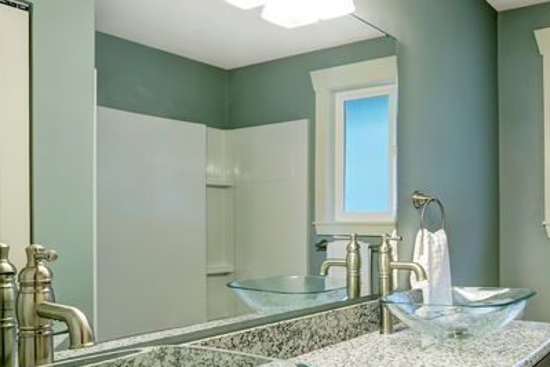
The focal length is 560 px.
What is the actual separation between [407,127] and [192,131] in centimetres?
101

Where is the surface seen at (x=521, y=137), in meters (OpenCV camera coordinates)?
(1.30, -0.25, 2.79)

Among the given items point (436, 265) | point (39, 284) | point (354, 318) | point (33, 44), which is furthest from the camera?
point (436, 265)

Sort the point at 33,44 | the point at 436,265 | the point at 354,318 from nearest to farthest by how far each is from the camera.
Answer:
the point at 33,44 < the point at 354,318 < the point at 436,265

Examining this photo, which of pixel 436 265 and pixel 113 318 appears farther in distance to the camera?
pixel 436 265

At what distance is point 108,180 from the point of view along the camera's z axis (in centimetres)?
121

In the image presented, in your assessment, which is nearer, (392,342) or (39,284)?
(39,284)

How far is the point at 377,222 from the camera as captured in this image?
6.22 feet

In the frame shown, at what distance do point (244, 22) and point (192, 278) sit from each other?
679 mm

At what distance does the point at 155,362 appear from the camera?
3.65ft

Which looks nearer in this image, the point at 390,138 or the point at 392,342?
the point at 392,342

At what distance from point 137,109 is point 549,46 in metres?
2.29

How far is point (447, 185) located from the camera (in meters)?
2.37

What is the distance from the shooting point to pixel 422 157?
7.22ft

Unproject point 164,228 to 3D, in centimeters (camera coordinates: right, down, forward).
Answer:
(-23, 10, 131)

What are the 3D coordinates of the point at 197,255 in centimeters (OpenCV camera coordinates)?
(-17, 17, 137)

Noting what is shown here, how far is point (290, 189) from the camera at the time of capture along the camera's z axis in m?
1.58

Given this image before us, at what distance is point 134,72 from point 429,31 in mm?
1457

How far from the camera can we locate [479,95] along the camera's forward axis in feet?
8.83

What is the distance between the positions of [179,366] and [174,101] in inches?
22.8

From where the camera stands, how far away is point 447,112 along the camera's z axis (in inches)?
94.3

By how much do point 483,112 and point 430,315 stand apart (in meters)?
1.57

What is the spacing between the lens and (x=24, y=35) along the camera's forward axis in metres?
1.08
